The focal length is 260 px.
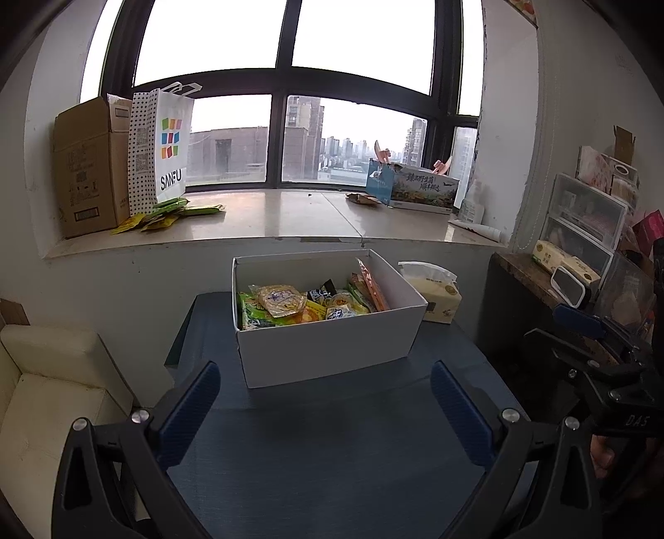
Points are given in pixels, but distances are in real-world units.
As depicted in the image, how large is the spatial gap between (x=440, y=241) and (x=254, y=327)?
52.6cm

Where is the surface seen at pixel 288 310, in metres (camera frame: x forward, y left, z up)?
(0.398, 0.061, -0.037)

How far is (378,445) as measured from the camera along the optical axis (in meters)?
0.293

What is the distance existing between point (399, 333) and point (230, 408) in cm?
28.5

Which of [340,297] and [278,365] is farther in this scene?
[340,297]

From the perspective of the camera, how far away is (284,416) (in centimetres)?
32.3

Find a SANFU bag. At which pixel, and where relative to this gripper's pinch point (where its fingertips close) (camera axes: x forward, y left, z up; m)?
(166, 149), offset (0.494, 0.525, 0.483)

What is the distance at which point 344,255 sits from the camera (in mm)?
524

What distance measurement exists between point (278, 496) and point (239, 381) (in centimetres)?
19.0

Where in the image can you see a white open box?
(328, 353)

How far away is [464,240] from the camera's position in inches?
26.68

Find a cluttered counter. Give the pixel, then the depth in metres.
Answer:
(523, 270), 0.586 metres

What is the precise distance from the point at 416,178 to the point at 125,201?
971 mm

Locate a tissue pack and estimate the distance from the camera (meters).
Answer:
(436, 299), 0.502 meters

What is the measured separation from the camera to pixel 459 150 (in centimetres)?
91.9

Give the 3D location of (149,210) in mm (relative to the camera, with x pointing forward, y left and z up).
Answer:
(615, 543, 235)

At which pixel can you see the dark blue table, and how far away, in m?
(332, 464), 0.266 m

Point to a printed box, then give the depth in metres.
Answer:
(419,187), 0.848 metres

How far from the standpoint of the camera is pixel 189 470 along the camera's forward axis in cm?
22.3

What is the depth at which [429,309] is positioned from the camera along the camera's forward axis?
1.694 ft

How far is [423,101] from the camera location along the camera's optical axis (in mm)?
864

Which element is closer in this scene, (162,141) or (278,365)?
(278,365)

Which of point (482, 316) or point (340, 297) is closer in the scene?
point (340, 297)
